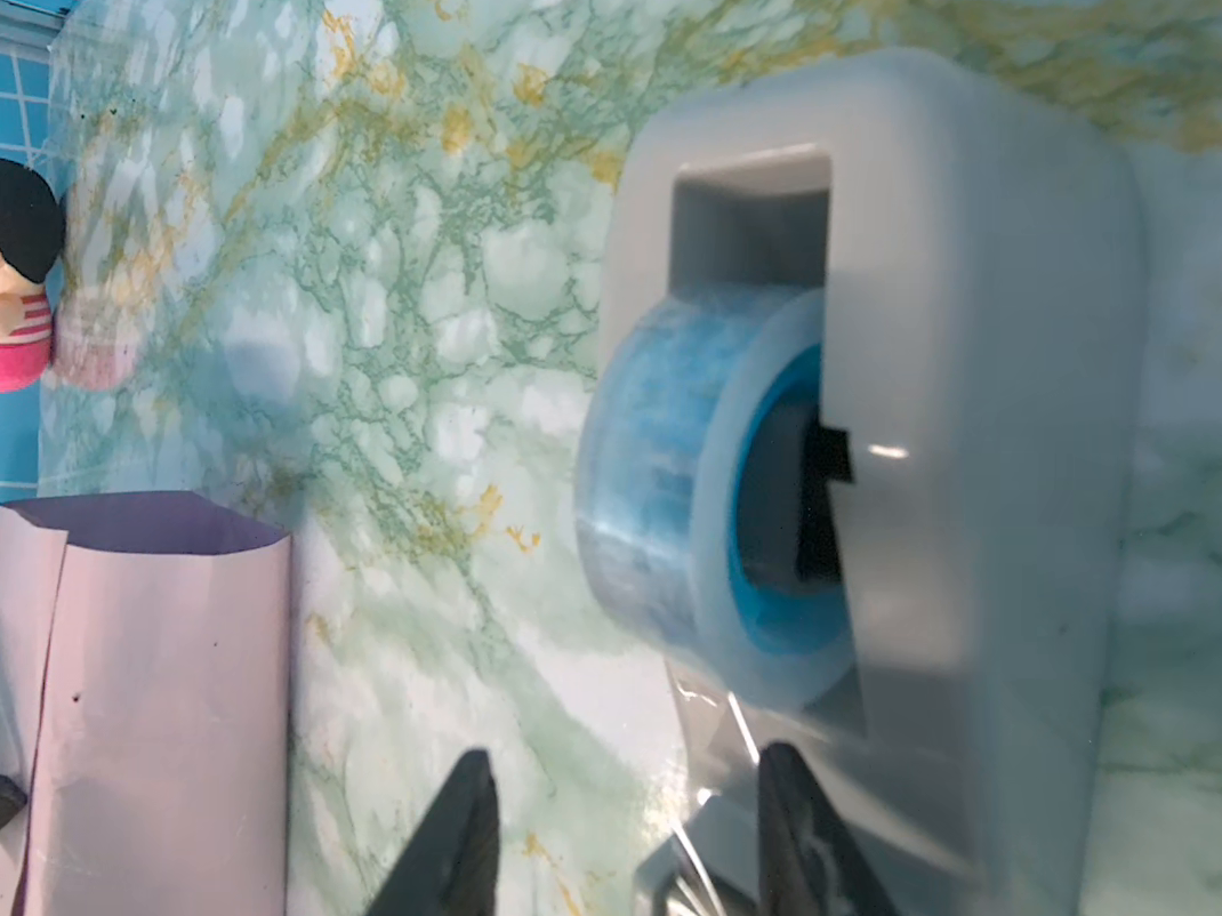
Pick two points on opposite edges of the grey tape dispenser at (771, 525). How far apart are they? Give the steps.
Physical size: about 7.0 cm
Edges: (576, 503), (1118, 565)
Apparent size = sqrt((1118 - 576)^2 + (565 - 503)^2) = 546 px
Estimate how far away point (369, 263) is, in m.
0.247
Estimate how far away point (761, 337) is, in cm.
8.0
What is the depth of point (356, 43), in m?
0.259
